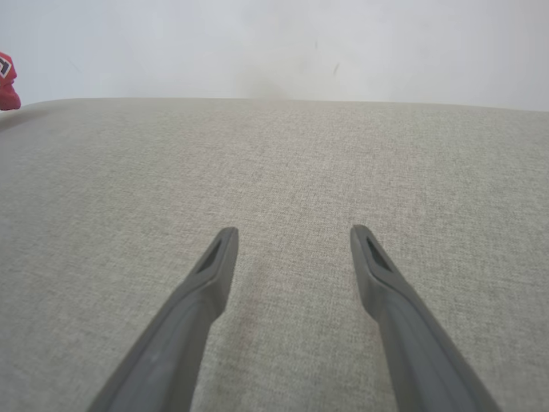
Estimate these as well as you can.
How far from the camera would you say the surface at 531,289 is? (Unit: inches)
The camera is 3.9 inches from the surface at 531,289.
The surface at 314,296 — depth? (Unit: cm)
I'd say 11.4 centimeters.
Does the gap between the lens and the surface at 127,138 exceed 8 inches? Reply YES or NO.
YES
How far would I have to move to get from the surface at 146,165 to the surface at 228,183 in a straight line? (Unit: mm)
The distance is about 74 millimeters.
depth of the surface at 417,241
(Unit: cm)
Roughly 12.7 centimeters.
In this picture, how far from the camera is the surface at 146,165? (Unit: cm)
It's about 21.8 centimeters away.
